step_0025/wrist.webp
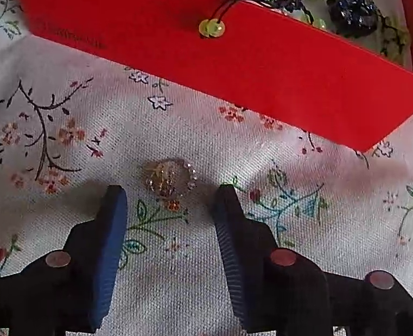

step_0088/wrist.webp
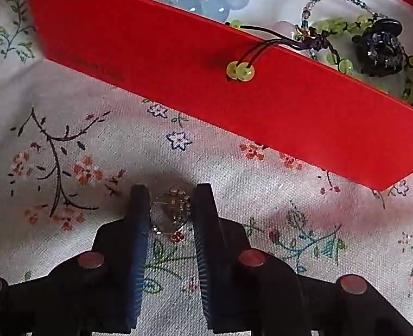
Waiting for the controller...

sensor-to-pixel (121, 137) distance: 13.2 cm
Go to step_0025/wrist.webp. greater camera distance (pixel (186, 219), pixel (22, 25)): pixel (22, 25)
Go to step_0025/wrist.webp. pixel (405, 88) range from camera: 10.3 cm
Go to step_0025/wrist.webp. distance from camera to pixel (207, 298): 11.5 cm
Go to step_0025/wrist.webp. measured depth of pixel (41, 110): 12.8 cm
